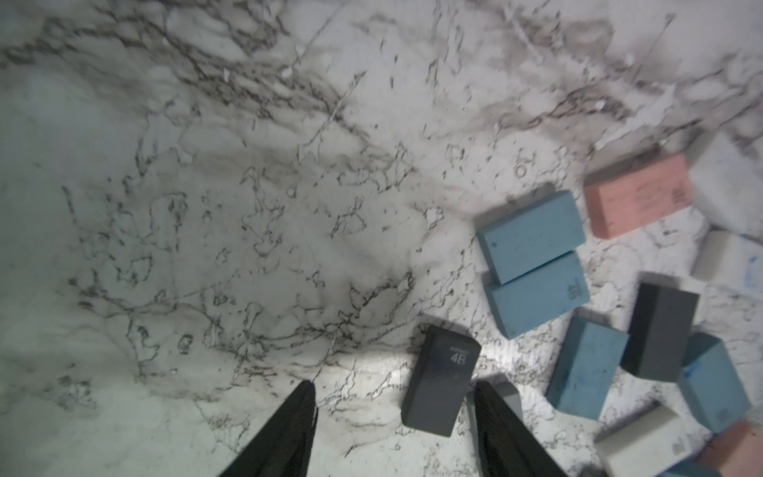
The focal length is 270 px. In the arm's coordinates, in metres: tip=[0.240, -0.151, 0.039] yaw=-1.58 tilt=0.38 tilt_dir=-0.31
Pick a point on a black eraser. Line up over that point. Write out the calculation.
Black eraser: pixel (441, 378)
Going straight down, the gripper lands at: (381, 347)
Error right in the image ≈ 0.026 m
Error up in the image ≈ -0.011 m
Image right, in the arm's axes = (cos(yaw), sin(yaw)) = (cos(-1.58), sin(-1.58)) = (-0.009, -1.000)
Image up, in the arm's axes = (-sin(yaw), cos(yaw)) = (1.000, -0.009)
Move = error right × image right + error up × image up = 0.026 × (-0.009, -1.000) + (-0.011) × (1.000, -0.009) = (-0.011, -0.026) m
New position = tip + move = (0.240, -0.151) + (-0.011, -0.026) = (0.229, -0.177) m
Distance to move = √((-0.011)² + (-0.026)²) = 0.028 m
Lined up to begin with (within 0.02 m)? 0.028 ≥ 0.02, so no
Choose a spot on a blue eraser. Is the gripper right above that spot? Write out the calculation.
Blue eraser: pixel (520, 242)
Going straight down, the gripper lands at: (381, 347)
Error right in the image ≈ 0.061 m
Error up in the image ≈ 0.048 m
Image right, in the arm's axes = (cos(yaw), sin(yaw)) = (cos(-1.58), sin(-1.58)) = (-0.009, -1.000)
Image up, in the arm's axes = (-sin(yaw), cos(yaw)) = (1.000, -0.009)
Move = error right × image right + error up × image up = 0.061 × (-0.009, -1.000) + 0.048 × (1.000, -0.009) = (0.047, -0.061) m
New position = tip + move = (0.240, -0.151) + (0.047, -0.061) = (0.287, -0.212) m
Distance to move = √(0.047² + (-0.061)²) = 0.077 m
Lined up (within 0.02 m)? 0.077 ≥ 0.02, so no
